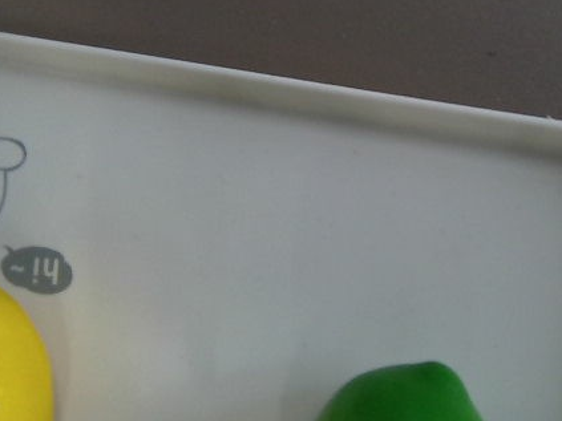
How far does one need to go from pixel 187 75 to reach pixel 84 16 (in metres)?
0.051

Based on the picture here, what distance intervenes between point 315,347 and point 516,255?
71 millimetres

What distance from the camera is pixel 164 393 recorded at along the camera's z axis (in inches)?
8.51

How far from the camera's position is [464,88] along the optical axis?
0.644ft

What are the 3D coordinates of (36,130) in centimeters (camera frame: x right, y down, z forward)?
(-8.9, -3.0, 23.2)

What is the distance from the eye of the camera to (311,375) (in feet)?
0.669

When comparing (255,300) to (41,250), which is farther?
(41,250)

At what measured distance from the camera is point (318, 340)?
0.669ft

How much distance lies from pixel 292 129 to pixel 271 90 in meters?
0.015

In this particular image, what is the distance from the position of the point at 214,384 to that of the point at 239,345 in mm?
15

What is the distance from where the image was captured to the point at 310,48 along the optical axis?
0.688ft

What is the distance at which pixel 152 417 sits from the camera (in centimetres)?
21.7

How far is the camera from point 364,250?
0.660ft

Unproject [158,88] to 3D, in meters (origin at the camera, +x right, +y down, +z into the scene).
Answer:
(-0.043, -0.044, 0.220)

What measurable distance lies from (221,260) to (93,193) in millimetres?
53

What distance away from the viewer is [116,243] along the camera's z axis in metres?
0.223

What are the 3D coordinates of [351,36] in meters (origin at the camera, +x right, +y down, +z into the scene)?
(0.024, -0.060, 0.206)

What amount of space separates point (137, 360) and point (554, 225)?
14.5 centimetres

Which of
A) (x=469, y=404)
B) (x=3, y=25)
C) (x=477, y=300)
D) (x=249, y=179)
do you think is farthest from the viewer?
(x=3, y=25)

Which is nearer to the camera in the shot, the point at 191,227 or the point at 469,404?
the point at 469,404

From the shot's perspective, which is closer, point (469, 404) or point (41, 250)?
point (469, 404)

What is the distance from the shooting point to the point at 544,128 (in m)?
0.182

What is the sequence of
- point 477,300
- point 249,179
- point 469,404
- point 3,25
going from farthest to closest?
1. point 3,25
2. point 249,179
3. point 477,300
4. point 469,404
